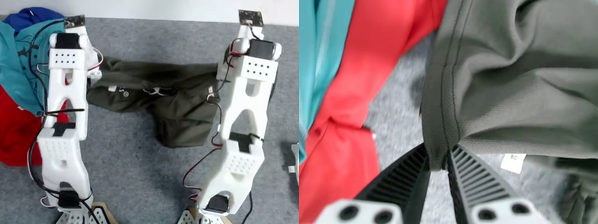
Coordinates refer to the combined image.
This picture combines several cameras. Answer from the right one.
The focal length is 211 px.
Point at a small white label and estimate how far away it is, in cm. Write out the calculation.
Pixel: (514, 163)
Opposite edges: (502, 158), (522, 164)
Size in pixels = sqrt((522 - 502)**2 + (164 - 158)**2) = 21 px
True size ~ 2.1 cm
Distance from the camera = focal length * true size / size in pixels = 211 * 2.1 / 21 = 21.1 cm
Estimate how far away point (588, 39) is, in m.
0.169
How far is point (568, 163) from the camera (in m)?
0.202
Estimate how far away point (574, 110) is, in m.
0.175
